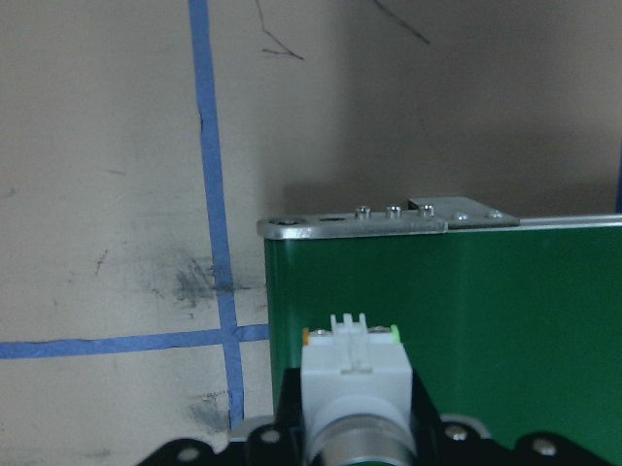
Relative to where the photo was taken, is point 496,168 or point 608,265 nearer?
point 608,265

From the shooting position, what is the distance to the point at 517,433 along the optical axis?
0.220 m

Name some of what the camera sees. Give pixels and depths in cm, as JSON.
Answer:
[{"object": "small green-and-white push-button", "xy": [352, 373], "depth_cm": 11.9}]

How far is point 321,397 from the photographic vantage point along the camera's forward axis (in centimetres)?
11.9

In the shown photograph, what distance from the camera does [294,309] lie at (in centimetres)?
20.0

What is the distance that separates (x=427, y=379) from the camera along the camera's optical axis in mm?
211

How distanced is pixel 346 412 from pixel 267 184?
0.165 metres

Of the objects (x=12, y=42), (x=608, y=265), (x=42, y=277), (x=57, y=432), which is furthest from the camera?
(x=57, y=432)

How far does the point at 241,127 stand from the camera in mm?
251

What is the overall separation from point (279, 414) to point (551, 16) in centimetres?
25.1

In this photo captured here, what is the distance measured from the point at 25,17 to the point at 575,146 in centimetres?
31.1

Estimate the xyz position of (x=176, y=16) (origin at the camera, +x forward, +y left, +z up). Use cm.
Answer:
(23.7, 7.4, 11.3)

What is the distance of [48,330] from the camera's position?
0.883 ft

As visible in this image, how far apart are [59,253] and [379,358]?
0.214 meters

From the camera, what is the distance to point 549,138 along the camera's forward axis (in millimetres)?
260

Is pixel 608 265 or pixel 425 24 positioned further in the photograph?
pixel 425 24

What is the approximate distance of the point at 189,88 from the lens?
0.804 feet

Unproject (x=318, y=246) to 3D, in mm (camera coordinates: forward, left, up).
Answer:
(194, -1, -7)
